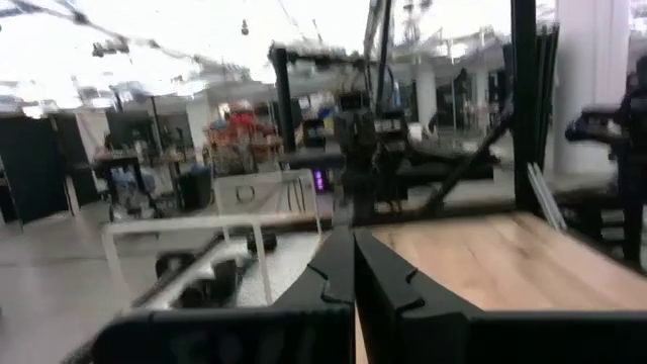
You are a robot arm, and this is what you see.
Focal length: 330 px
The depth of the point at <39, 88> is 366.8 cm.
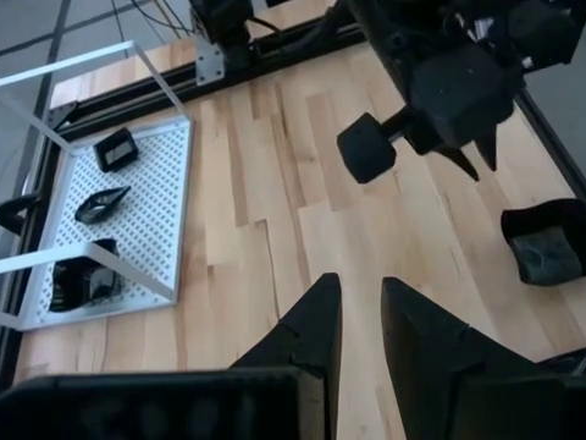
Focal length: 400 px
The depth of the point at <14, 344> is 54.7 cm.
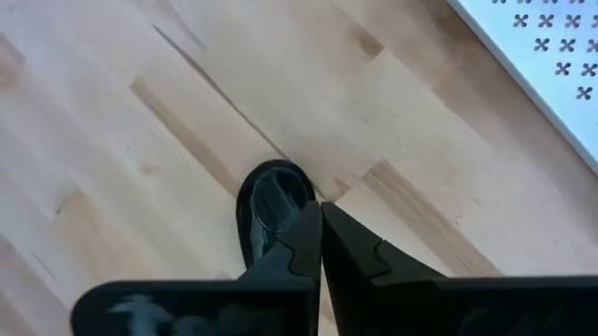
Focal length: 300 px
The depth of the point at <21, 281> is 25.6 cm.
